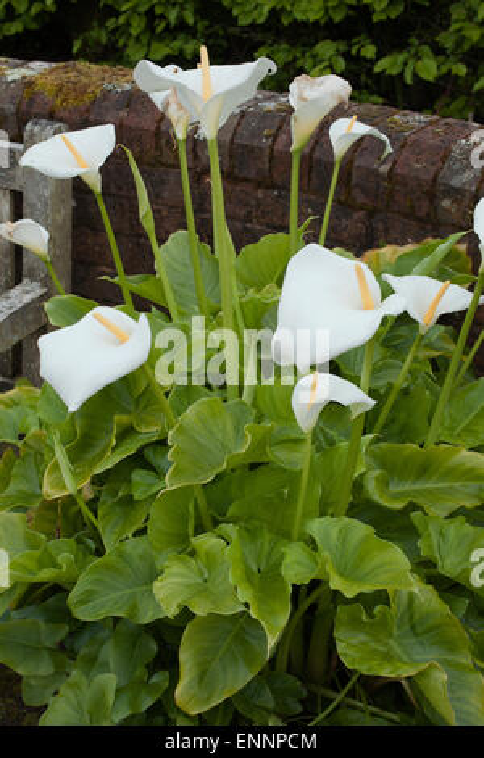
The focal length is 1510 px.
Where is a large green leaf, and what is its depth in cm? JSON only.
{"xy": [262, 578], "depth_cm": 163.4}
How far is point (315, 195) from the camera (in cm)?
218.7
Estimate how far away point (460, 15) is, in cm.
292.1
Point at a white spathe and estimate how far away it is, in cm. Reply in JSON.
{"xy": [192, 87], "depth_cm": 166.5}
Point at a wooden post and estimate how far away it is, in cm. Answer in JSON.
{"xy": [58, 226], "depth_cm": 229.5}
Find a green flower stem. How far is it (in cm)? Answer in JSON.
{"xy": [223, 258], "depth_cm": 175.7}
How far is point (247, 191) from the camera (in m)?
2.231
